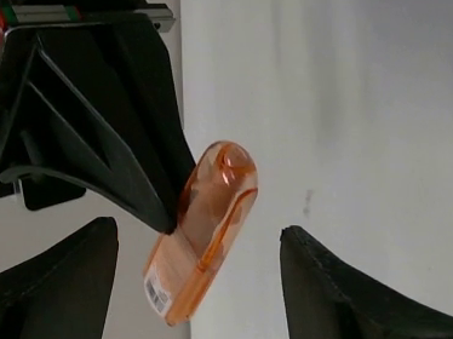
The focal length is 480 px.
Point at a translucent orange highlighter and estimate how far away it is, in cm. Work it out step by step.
Location: (204, 233)
Opposite edges: (177, 221), (229, 248)
Size in pixels = sqrt((229 - 177)^2 + (248 - 221)^2) = 59 px
Actual size: about 2.0 cm
Distance = focal length * actual size / size in pixels = 480 * 2.0 / 59 = 16.3 cm
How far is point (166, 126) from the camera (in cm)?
16.9
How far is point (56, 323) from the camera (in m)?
0.10
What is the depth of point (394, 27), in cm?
32.5
